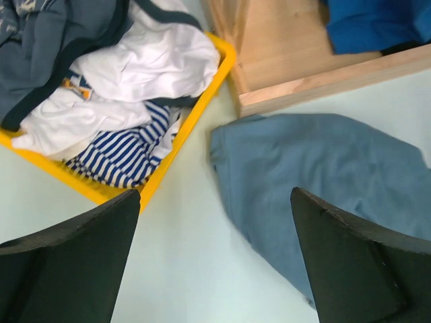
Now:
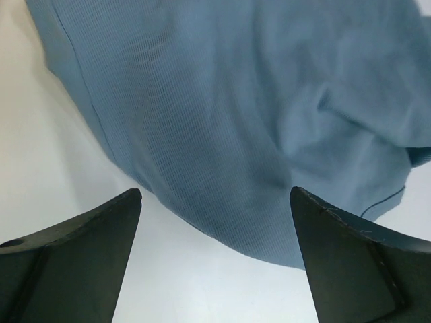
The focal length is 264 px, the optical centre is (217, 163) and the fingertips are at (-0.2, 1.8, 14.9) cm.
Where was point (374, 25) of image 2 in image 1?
[396, 168]
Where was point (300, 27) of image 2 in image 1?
[349, 166]
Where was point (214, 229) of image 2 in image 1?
[284, 270]
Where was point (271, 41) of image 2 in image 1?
[332, 171]
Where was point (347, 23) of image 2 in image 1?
[378, 166]
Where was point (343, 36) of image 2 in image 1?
[375, 173]
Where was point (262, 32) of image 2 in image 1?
[327, 166]
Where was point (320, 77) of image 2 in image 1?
[357, 194]
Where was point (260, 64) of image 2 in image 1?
[324, 182]
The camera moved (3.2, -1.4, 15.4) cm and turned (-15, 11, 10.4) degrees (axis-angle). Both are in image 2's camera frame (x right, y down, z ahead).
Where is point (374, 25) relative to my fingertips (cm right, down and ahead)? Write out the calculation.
Match in image 1: (396, 168)
Lens distortion: too large to triangulate
Estimated depth: about 18.9 cm
Right of the camera: about 11.3 cm
Down from the camera: about -10.1 cm
Offset = (right, down, depth) - fingertips = (11.3, -10.1, 18.9) - (-0.2, 1.8, 14.9) = (11.5, -11.9, 4.0) cm
Would the fingertips close on that exact spot? no
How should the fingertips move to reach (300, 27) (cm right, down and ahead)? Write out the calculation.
Match in image 1: (349, 166)
Lens distortion: small
With the camera's turn undone = (349, 166) rotated by (15, -11, -10.4) degrees = (287, 79)
Parallax in y = 79 - 27 = 52 px
Pixels from centre = 79 - 163 = -84 px
Depth = (focal length * move down - pixels from centre * move ahead) / parallax = (264 * (-1.4) - (-84) * 15.4) / 52 = (-369.6 - (-1293.6)) / 52 = 924 / 52 = 17.8 cm
Right of the camera = (x - centre x) * depth / focal length = (300 - 217) * 17.8 / 264 = 5.6 cm
Down from the camera = (y - centre y) * depth / focal length = (27 - 163) * 17.8 / 264 = -9.2 cm
Offset = (right, down, depth) - fingertips = (5.6, -9.2, 17.8) - (-0.2, 1.8, 14.9) = (5.8, -11.0, 2.9) cm
Would the fingertips close on that exact spot? no
